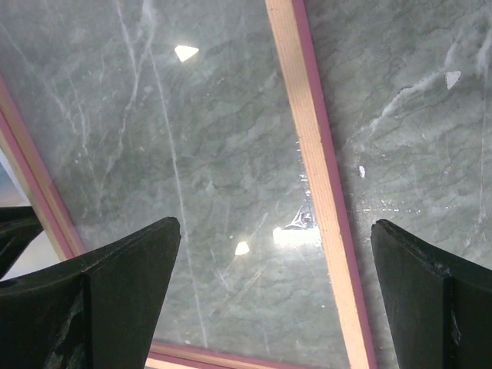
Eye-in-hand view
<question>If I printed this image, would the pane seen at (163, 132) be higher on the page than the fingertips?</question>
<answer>Yes</answer>
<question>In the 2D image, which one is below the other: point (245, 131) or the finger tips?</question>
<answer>The finger tips</answer>
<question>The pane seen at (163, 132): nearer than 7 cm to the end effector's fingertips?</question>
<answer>No</answer>
